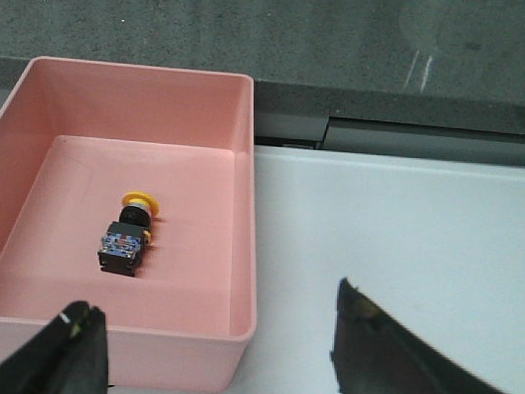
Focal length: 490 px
How far to the left or right of where the gripper is pointing is the yellow cap?
=> About 7.9 cm to the left.
Distance from the jaw tips to the yellow cap along the approach axis?
=> Approx. 35.9 cm.
